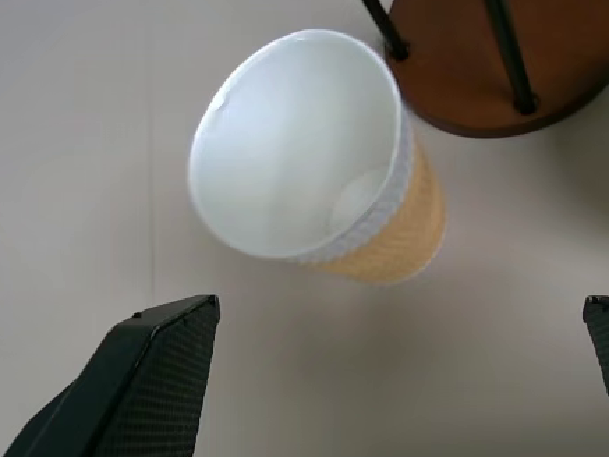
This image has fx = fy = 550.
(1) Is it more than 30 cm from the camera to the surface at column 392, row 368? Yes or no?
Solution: no
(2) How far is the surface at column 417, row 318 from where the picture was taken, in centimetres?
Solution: 22.2 cm
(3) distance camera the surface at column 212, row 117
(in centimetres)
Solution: 19.1 cm
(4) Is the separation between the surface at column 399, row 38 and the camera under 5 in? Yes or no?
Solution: no
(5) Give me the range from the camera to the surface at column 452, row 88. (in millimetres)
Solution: 238 mm
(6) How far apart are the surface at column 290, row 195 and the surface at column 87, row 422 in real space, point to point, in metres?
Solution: 0.164 m
